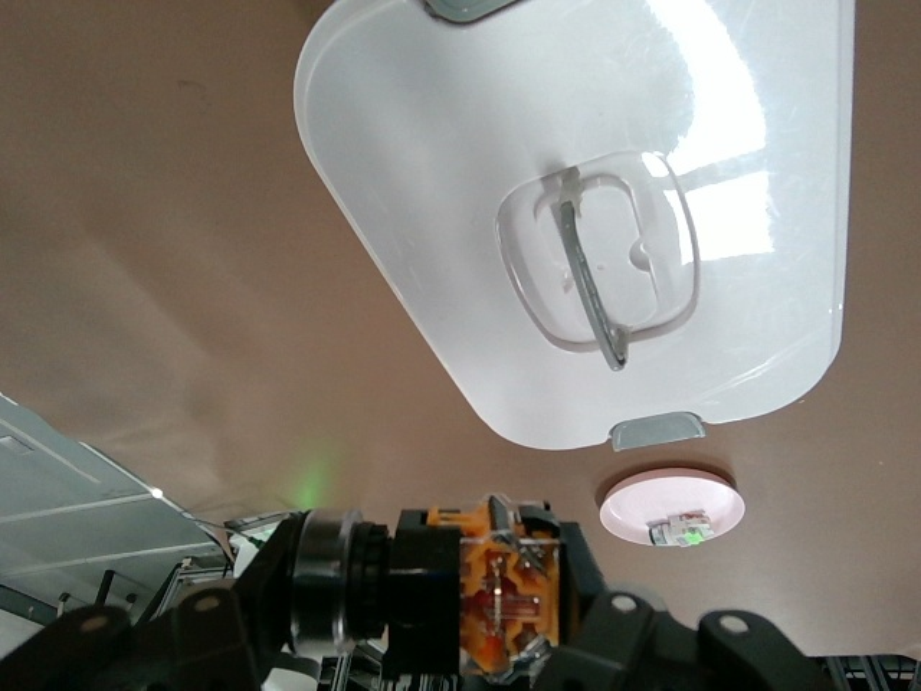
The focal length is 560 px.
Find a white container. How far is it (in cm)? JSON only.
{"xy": [692, 118], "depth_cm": 24.1}
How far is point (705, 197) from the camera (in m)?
0.27
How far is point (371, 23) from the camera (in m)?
0.22
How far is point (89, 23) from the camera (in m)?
0.38
